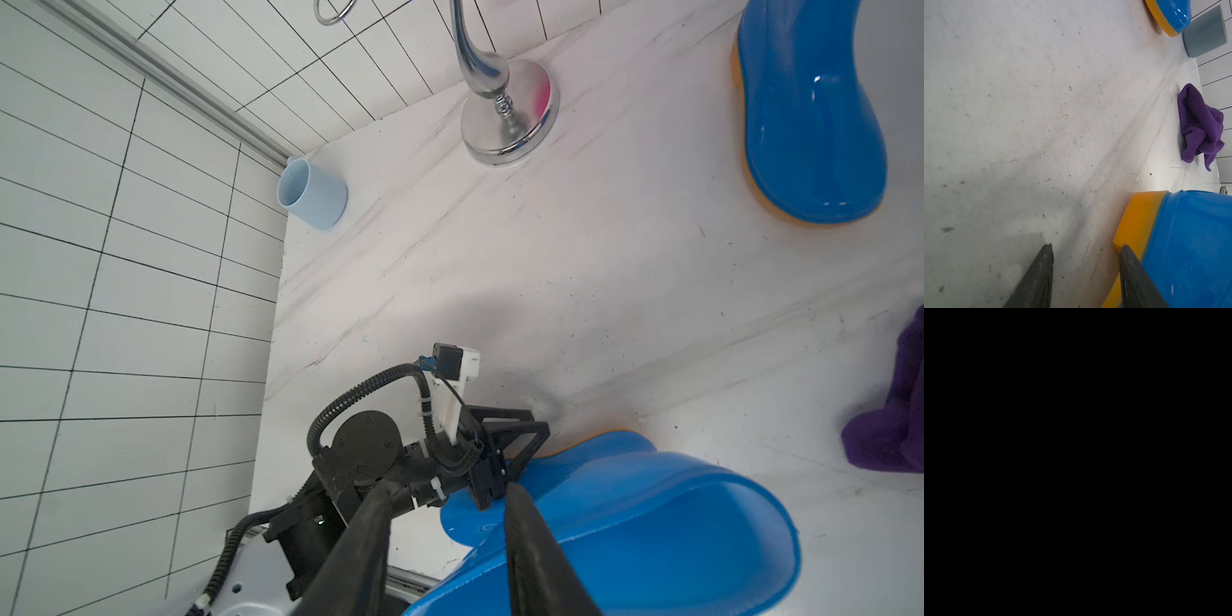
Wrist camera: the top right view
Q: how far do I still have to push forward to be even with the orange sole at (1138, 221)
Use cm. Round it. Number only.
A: 3
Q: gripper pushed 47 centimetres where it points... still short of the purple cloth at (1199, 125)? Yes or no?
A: No
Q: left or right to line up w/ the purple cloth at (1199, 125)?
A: right
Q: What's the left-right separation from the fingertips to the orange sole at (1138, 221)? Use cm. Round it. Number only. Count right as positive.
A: +5
